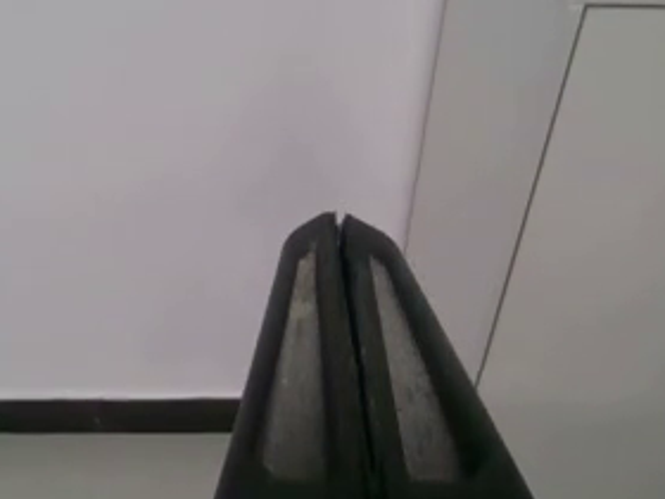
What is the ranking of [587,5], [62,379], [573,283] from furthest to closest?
1. [62,379]
2. [573,283]
3. [587,5]

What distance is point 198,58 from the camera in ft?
2.039

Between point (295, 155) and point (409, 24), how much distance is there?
14.8 cm

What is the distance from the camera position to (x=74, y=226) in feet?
2.322

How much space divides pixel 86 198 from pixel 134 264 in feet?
0.287

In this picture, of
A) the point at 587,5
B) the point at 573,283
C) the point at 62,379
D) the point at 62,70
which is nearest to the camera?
the point at 587,5

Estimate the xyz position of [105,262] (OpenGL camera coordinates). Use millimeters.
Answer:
(-223, -12, -737)

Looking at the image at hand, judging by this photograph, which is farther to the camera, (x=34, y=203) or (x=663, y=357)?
(x=34, y=203)

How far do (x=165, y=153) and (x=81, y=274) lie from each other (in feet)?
0.540

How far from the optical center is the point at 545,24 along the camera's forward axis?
0.405 metres

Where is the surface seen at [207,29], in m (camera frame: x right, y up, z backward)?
(-0.100, 0.174, -0.608)

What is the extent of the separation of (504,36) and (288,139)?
25.0cm

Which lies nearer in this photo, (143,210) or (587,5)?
(587,5)

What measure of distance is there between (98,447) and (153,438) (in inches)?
2.49

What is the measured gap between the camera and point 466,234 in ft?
1.822

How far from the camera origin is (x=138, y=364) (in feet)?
2.720

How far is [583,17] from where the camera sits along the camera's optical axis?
0.374 m

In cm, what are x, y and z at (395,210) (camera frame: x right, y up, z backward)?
(5.6, 3.7, -73.4)

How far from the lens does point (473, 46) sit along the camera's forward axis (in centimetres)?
52.9

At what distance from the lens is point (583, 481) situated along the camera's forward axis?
65.3 centimetres

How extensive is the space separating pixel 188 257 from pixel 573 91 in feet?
1.455

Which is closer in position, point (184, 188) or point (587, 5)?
point (587, 5)

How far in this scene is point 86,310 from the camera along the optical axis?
772 mm
